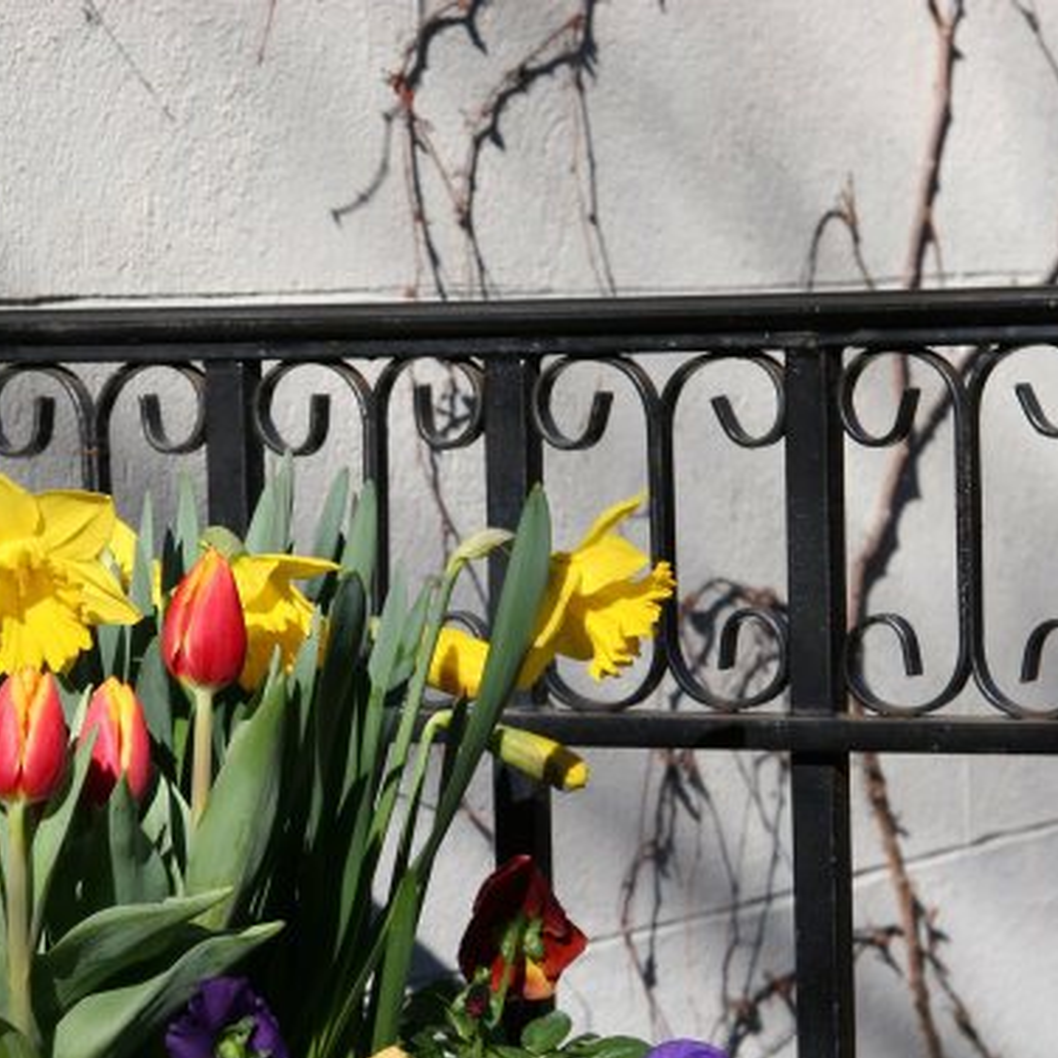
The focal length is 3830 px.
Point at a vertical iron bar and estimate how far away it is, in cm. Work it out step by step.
Position in the image: (507, 507)
Endpoints: (502, 355), (524, 851)
Apparent span = sqrt((524 - 502)^2 + (851 - 355)^2) = 496 px
Actual span: about 23.4 cm
Distance = focal length * actual span / apparent span = 3830 * 23.4 / 496 = 180.7 cm
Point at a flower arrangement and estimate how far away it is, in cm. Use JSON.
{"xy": [184, 966], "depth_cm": 143.2}
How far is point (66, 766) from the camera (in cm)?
141.8
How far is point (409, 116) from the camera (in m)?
2.36
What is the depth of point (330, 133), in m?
2.30
